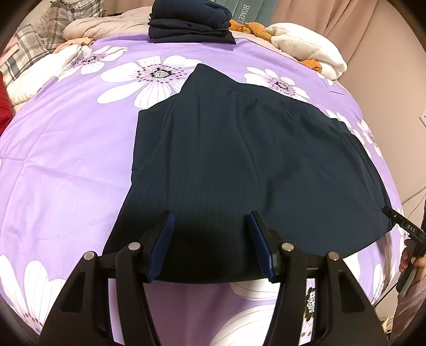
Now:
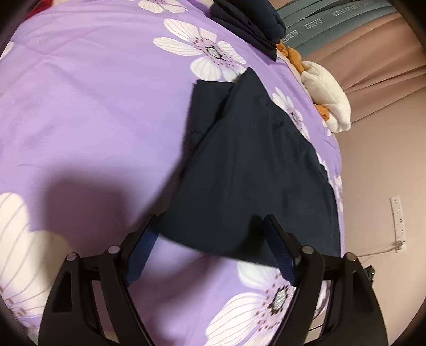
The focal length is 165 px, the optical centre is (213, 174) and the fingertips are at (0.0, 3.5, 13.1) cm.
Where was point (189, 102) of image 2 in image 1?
[134, 138]
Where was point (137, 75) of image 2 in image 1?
[87, 141]
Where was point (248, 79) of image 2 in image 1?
[194, 78]
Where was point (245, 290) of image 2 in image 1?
[255, 304]
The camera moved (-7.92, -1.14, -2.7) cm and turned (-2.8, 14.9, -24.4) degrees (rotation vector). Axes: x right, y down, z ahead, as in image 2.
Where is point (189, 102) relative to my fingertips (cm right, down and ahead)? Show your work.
Match in image 1: (134, 138)
Lens distortion: large, but it has little effect on this depth
With the camera's turn undone = (134, 138) rotated by (2.8, -14.9, 24.4) degrees = (102, 78)
Shift in x = 102 − 189 = -87 px
Pixels from centre = 102 − 213 = -111 px
Depth = (focal length × move right − pixels from centre × move ahead) / shift = (165 × (-7.92) − (-111) × (-2.7)) / (-87) = (-1306.8 − 299.7) / (-87) = -1606.5 / (-87) = 18.5 cm
Right of the camera ≈ -2.9 cm
Down from the camera ≈ -8.8 cm
Offset = (right, down, depth) − fingertips = (-2.9, -8.8, 18.5) − (0.0, 3.5, 13.1) = (-2.9, -12.3, 5.4) cm
Between the fingers? no
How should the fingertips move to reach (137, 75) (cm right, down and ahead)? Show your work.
Match in image 1: (87, 141)
Lens distortion: too large to triangulate
Depth by eye ≈ 14.2 cm
Right of the camera ≈ -8.4 cm
Down from the camera ≈ -10.9 cm
Offset = (right, down, depth) − fingertips = (-8.4, -10.9, 14.2) − (0.0, 3.5, 13.1) = (-8.4, -14.4, 1.1) cm
Between the fingers? no
